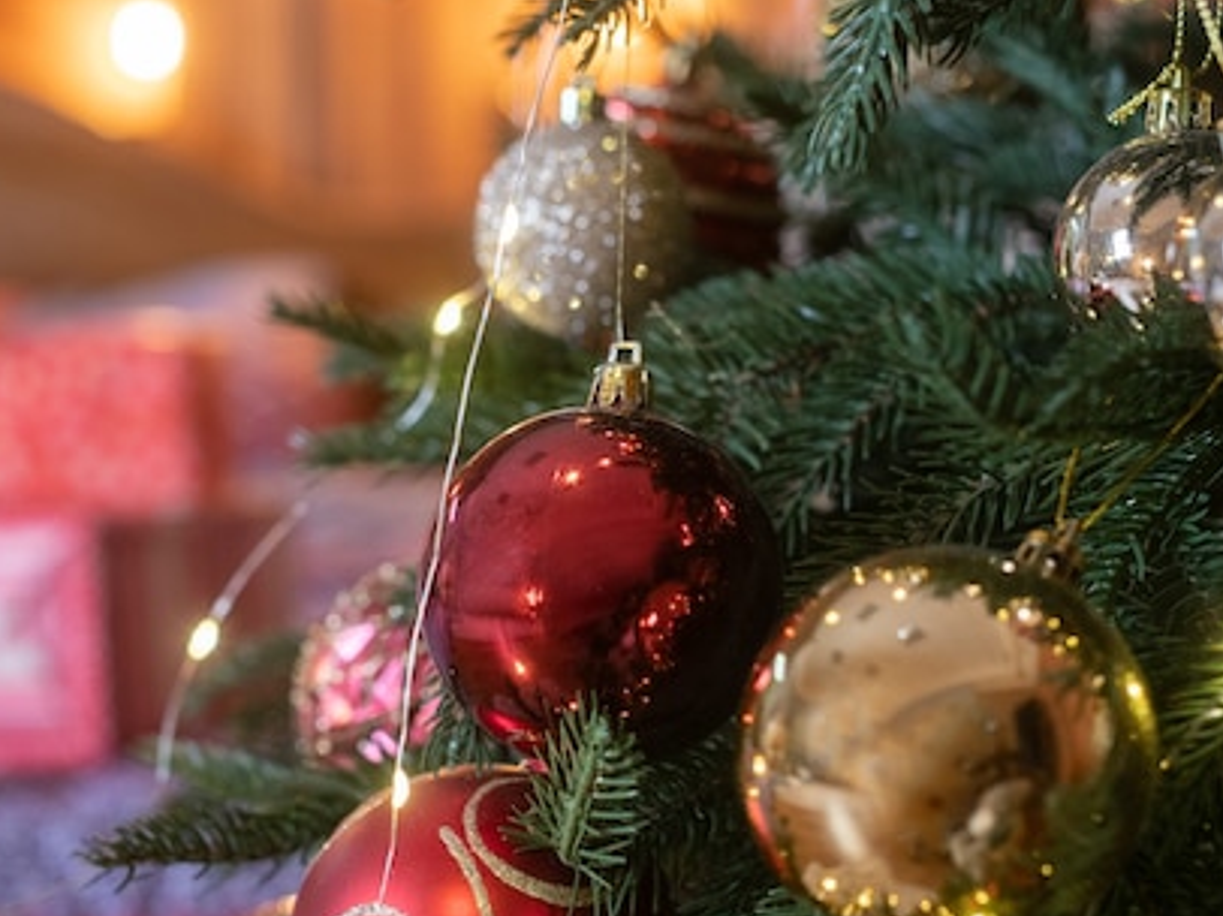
Compute the norm of the vector from the shiny gold ornament at column 950, row 751 to the pink ornament at column 362, row 673. 24.7 centimeters
Compare the depth of the shiny gold ornament at column 950, row 751 and the pink ornament at column 362, row 673. Which is farther? the pink ornament
